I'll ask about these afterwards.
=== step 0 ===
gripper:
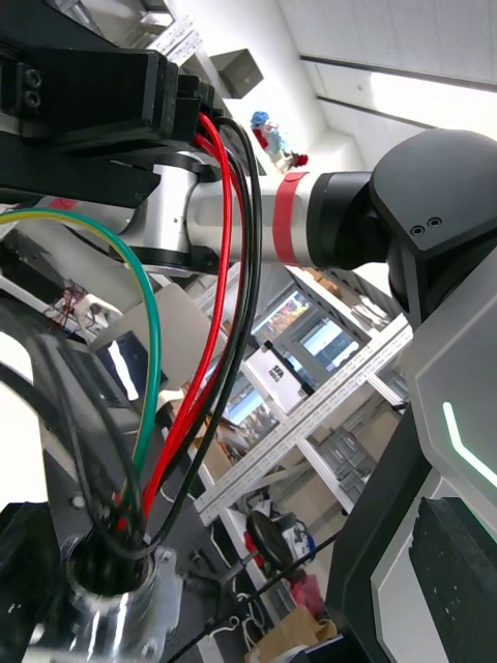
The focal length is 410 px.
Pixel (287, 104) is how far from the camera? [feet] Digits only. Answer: 13.6
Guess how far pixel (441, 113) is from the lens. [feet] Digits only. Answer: 10.3
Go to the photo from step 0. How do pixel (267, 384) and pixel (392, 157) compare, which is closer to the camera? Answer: pixel (392, 157)
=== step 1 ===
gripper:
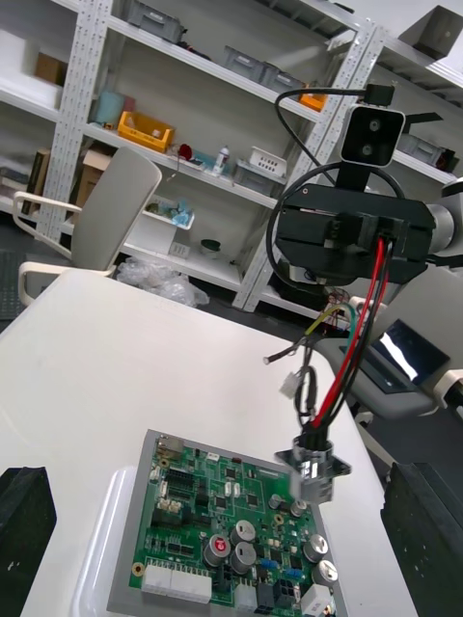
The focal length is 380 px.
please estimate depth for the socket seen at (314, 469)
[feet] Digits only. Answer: 0.7
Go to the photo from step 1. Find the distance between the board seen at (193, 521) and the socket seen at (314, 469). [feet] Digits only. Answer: 0.5
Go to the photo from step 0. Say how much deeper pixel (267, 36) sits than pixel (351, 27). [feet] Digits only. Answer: 1.7
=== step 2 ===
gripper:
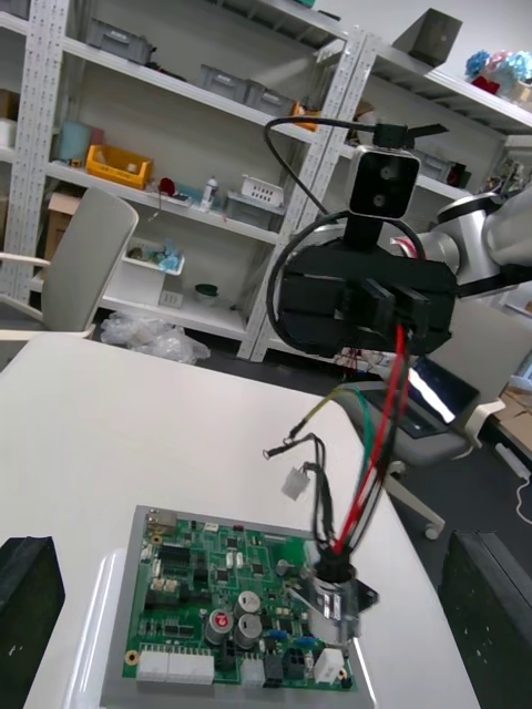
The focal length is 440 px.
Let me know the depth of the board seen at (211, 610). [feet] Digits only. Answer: 1.1
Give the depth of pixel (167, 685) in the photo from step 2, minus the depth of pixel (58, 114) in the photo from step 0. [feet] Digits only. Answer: 0.5
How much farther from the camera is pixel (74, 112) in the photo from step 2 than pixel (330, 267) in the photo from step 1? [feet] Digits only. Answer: 7.5
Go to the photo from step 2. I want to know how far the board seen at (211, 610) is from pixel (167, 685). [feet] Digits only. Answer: 0.2
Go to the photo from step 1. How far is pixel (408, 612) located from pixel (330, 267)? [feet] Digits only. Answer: 1.6
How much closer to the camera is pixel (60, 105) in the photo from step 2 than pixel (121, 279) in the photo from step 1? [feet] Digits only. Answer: 1.6
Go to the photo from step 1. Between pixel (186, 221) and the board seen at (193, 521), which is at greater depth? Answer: pixel (186, 221)
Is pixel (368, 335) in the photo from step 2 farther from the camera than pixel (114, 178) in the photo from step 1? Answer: nope
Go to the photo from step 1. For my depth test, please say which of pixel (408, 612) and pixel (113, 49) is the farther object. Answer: pixel (113, 49)
